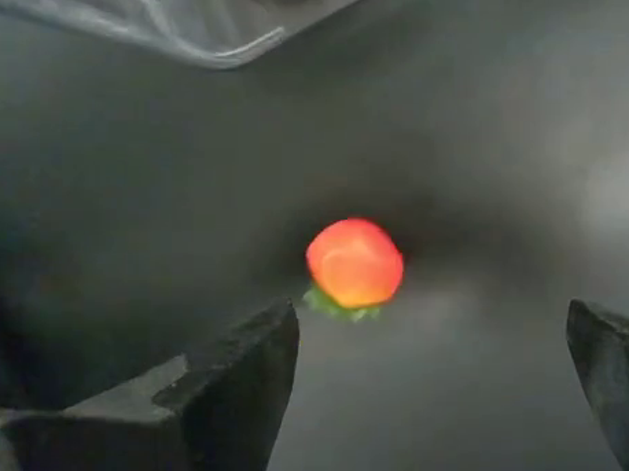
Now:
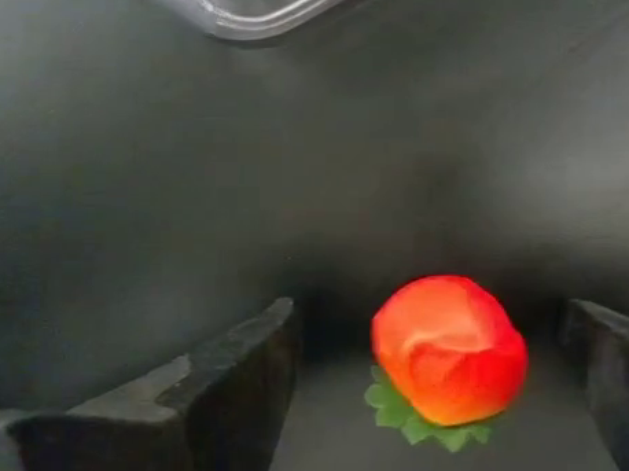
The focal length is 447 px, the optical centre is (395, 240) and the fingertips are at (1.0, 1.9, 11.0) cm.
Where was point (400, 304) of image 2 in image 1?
[323, 236]
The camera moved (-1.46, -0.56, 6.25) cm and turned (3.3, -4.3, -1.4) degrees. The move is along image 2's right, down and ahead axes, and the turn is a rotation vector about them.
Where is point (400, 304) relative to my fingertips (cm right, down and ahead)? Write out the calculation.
Match in image 1: (323, 236)
Lens distortion: small
With the camera's turn undone = (323, 236) rotated by (-3.3, 4.3, 1.4) degrees = (357, 260)
Shift in y = 260 - 304 = -44 px
Pixels from centre = 260 - 240 = 20 px
Depth = (focal length × move down - pixels from centre × move ahead) / shift = (447 × (-0.56) - 20 × 6.25) / (-44) = (-250.32 - 125) / (-44) = -375.32 / (-44) = 8.5 cm
Right of the camera = (x - centre x) × depth / focal length = (400 - 395) × 8.5 / 447 = 0.1 cm
Down from the camera = (y - centre y) × depth / focal length = (304 - 240) × 8.5 / 447 = 1.2 cm
From the fingertips = (right, down, depth) - fingertips = (0.1, 1.2, 8.5) - (1.0, 1.9, 11.0) = (-0.9, -0.7, -2.5) cm
Would the fingertips close on that exact spot? maybe
